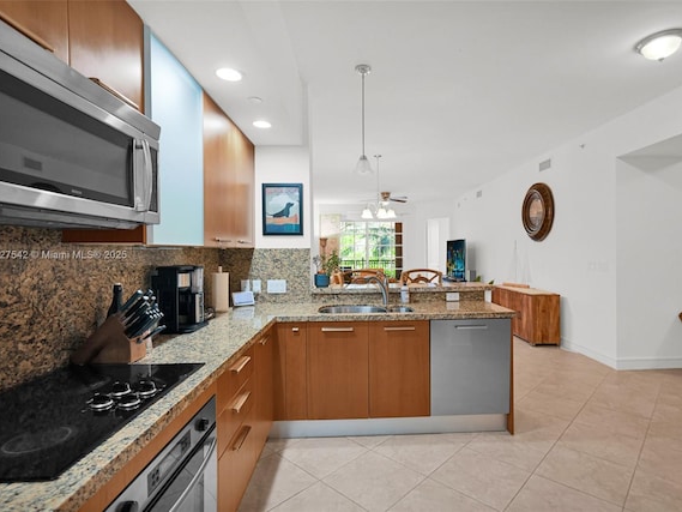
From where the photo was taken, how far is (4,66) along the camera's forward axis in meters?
0.79

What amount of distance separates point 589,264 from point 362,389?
342 centimetres

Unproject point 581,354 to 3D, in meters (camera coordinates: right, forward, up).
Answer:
(2.96, 4.29, -1.20)

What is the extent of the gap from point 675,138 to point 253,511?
433 cm

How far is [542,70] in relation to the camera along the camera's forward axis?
275 cm

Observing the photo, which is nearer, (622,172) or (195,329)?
(195,329)

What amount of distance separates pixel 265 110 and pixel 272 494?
222 centimetres

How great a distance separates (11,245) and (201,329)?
97cm

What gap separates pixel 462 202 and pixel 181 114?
7.95 metres

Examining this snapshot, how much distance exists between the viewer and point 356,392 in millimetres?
2394

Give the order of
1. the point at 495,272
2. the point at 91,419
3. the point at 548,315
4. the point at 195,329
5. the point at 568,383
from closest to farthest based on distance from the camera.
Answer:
the point at 91,419 < the point at 195,329 < the point at 568,383 < the point at 548,315 < the point at 495,272

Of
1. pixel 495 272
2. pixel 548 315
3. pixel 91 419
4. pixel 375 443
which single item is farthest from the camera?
pixel 495 272

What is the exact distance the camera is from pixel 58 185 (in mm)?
946

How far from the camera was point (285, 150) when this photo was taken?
3062 millimetres

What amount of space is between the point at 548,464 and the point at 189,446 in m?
2.05

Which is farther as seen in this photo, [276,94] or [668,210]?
[668,210]

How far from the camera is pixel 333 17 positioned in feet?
7.05

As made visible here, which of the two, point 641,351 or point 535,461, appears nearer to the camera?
point 535,461

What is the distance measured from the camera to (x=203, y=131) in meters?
2.01

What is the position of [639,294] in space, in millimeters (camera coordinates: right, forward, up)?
(3212, 3735, -412)

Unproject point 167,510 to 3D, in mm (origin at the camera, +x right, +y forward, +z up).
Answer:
(-457, 977, -672)

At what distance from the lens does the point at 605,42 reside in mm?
2384

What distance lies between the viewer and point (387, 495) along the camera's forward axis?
73.4 inches
